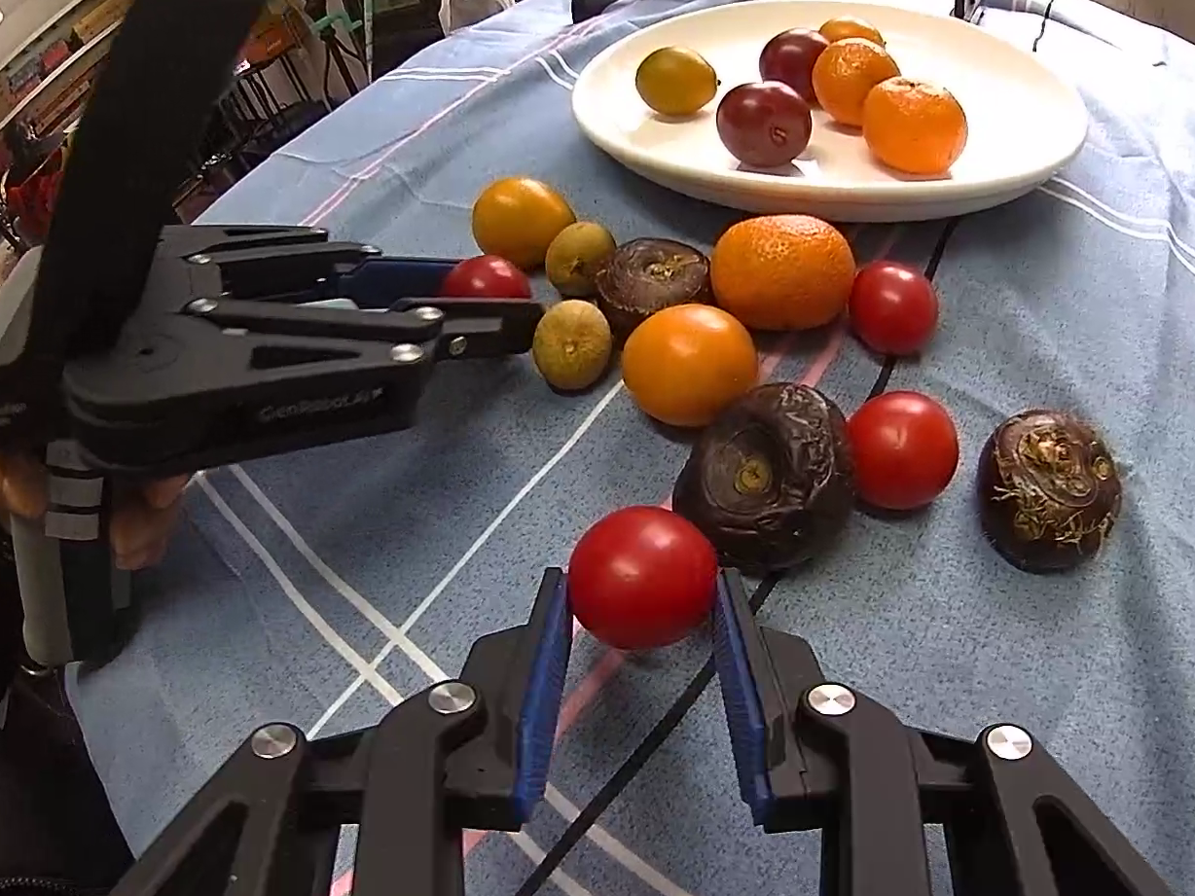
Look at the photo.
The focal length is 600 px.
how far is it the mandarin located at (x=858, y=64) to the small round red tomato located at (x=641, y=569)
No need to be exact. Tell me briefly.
Approximately 242 mm.
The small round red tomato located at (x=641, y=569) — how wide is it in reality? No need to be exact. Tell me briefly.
Close to 29 mm.
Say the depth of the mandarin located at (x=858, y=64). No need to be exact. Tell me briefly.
About 220 mm from the camera.
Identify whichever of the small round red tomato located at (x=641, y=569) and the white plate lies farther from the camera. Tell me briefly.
My answer is the white plate.
